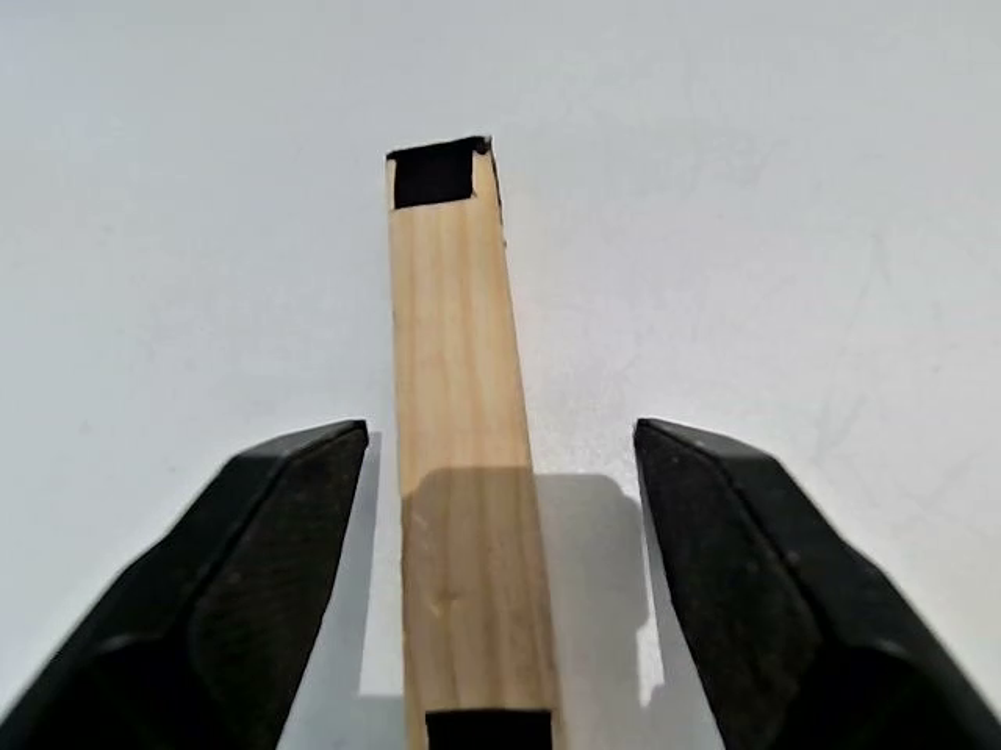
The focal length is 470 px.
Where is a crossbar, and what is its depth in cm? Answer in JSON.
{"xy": [452, 314], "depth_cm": 10.3}
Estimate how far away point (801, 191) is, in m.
0.12
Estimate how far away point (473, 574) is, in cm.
8.5
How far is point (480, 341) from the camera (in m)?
0.10
